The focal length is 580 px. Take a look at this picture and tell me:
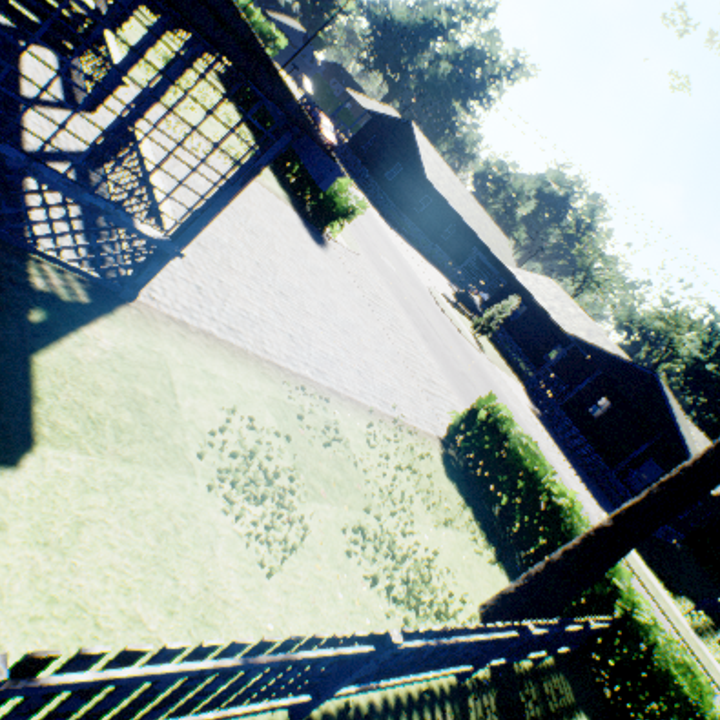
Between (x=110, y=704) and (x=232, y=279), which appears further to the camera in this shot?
(x=232, y=279)

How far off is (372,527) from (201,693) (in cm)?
523

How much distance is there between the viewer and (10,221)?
703cm

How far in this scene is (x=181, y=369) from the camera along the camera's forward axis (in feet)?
27.4

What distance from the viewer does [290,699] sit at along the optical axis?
5.68 m

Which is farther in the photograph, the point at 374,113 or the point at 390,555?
the point at 374,113

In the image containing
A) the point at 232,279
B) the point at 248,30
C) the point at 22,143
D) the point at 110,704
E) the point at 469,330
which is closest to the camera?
the point at 110,704

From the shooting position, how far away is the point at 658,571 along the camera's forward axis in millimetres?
28745

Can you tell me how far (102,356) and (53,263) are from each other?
1.54 m

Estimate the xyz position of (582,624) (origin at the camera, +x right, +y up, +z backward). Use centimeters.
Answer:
(389, -450, -1062)

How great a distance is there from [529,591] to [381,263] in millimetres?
19966

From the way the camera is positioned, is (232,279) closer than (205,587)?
No

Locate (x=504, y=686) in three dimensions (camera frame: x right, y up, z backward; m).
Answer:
(2.23, -4.87, -9.50)

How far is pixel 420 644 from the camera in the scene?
6275 mm

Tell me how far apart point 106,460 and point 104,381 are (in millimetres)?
1115

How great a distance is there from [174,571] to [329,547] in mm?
2737

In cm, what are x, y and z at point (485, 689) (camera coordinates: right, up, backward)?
(184, -465, -900)

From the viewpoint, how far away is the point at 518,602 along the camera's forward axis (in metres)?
10.1

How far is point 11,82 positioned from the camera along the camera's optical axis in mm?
10045

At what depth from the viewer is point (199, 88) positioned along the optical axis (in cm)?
2222

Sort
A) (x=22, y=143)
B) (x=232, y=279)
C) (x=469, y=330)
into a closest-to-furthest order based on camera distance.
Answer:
1. (x=22, y=143)
2. (x=232, y=279)
3. (x=469, y=330)

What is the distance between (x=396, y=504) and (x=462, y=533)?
2.46 m

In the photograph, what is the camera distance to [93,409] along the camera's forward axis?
6.53 m
